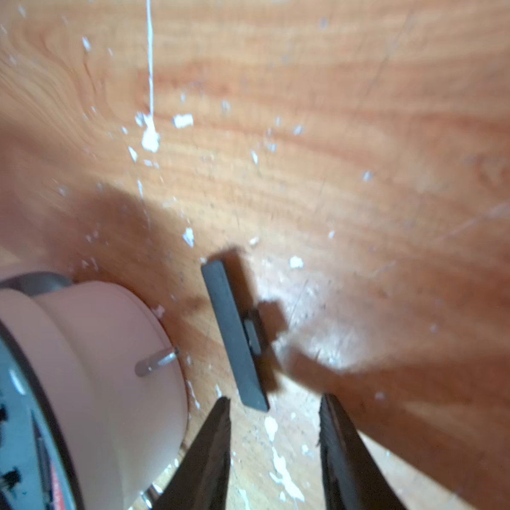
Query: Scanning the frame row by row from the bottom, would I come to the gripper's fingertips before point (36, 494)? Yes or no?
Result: No.
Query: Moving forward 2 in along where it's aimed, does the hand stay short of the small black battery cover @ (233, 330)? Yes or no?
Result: no
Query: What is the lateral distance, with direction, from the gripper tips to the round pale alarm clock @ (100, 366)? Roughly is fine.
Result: Looks like 7 cm to the left.
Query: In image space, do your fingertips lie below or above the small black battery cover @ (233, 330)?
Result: The fingertips appear below the small black battery cover @ (233, 330) in the 2D image.
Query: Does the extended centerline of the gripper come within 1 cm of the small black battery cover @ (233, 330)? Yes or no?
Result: no
